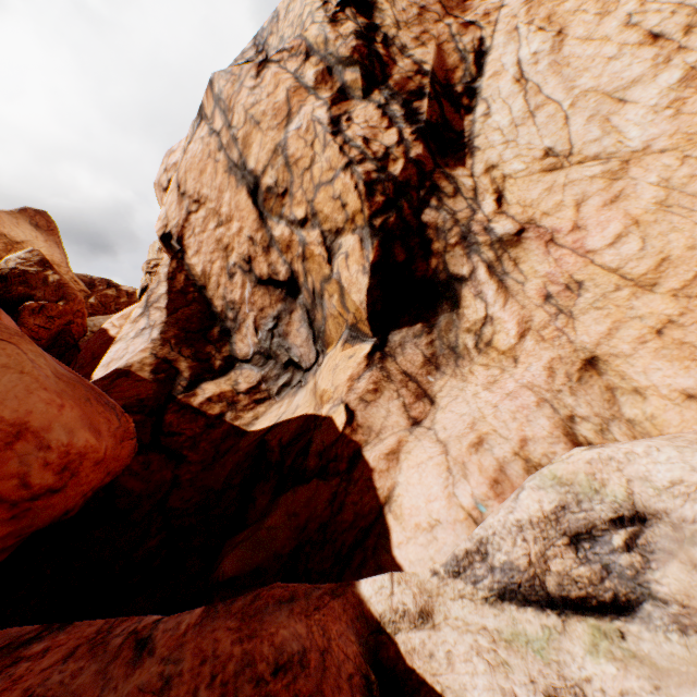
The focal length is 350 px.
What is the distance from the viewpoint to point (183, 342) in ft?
49.3

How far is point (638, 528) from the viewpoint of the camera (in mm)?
4070

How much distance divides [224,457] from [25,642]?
7454mm

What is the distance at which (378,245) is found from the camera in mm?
11078

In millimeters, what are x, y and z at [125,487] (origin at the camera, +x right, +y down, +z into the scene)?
(-6485, 4044, 10148)

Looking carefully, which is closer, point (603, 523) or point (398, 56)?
point (603, 523)

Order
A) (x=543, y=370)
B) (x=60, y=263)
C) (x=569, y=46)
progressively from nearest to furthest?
1. (x=543, y=370)
2. (x=569, y=46)
3. (x=60, y=263)

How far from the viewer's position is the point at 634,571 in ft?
13.2

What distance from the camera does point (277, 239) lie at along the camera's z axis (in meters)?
13.9

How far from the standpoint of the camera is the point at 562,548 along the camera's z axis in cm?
439

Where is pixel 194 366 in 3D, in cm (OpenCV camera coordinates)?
(-645, 75, 1458)

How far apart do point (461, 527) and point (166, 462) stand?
30.4 feet

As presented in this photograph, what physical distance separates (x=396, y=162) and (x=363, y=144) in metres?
1.37

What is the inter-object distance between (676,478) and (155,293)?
1786cm

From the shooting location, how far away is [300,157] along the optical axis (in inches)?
505

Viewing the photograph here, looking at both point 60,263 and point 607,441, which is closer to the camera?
point 607,441

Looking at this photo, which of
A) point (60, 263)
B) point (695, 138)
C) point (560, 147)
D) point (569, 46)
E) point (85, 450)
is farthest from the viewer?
point (60, 263)

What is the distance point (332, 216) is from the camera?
1205cm

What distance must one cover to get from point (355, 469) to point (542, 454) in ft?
12.6

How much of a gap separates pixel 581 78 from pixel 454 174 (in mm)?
5065

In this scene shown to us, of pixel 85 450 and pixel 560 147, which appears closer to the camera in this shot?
pixel 85 450

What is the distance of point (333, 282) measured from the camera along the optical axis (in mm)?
12000

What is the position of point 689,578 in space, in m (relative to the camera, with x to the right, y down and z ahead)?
(3.56, 2.40, 3.64)
